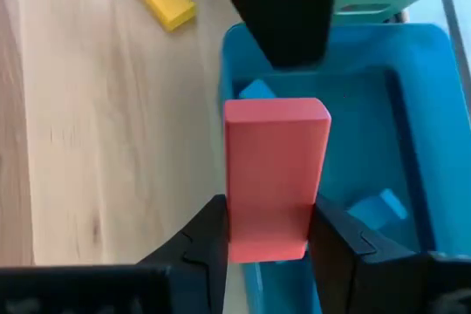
Operator: More than 0.54 in wide: is that true of the red block? Yes or no?
Robot: yes
Operator: Guess how far the red block is from the lens. [inches]
Robot: Depth: 3.2 in.
